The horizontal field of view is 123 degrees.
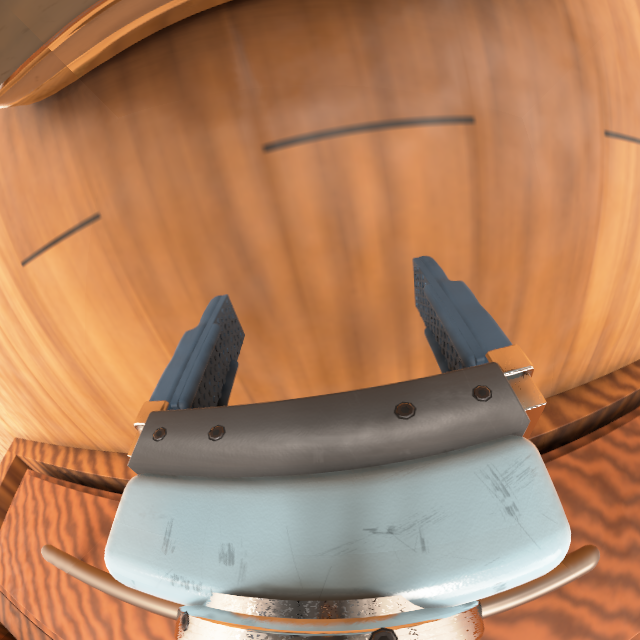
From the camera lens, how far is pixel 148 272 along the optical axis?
21.0 cm

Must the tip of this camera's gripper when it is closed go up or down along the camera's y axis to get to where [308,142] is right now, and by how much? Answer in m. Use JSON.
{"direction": "up", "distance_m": 0.098}

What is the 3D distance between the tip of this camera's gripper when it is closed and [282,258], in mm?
69

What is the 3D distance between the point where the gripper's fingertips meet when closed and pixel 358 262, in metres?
0.068

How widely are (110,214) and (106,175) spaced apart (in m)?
0.031

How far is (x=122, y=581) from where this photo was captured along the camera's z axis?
0.035 meters

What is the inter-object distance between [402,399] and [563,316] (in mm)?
290

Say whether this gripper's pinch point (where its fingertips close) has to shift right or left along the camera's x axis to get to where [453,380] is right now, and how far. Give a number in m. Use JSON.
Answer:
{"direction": "right", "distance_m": 0.029}

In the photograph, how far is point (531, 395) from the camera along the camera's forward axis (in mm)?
63

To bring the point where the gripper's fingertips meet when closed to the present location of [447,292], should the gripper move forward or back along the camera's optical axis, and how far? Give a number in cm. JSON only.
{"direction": "back", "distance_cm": 4.6}

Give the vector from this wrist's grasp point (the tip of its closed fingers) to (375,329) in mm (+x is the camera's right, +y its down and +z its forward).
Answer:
(44, 19, 89)

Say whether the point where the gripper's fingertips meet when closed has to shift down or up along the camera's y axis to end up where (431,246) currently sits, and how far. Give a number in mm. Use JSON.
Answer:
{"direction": "up", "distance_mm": 42}

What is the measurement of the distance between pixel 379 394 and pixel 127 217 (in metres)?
0.218

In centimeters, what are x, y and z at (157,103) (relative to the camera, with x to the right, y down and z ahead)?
(-10.6, -14.2, 13.9)

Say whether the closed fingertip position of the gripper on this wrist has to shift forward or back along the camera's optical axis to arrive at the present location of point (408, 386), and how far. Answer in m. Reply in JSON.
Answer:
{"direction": "back", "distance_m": 0.089}

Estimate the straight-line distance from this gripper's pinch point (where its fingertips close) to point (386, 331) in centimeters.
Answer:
10.7

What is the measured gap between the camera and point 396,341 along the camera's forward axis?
0.249 metres

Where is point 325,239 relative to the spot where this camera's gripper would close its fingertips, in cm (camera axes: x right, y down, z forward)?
(0.2, -4.4, 4.6)

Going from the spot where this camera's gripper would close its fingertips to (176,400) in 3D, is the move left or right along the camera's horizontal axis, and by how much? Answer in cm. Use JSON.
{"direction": "left", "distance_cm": 5.0}

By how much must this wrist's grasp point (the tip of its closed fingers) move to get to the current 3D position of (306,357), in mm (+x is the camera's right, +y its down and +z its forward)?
(-13, 44, 105)
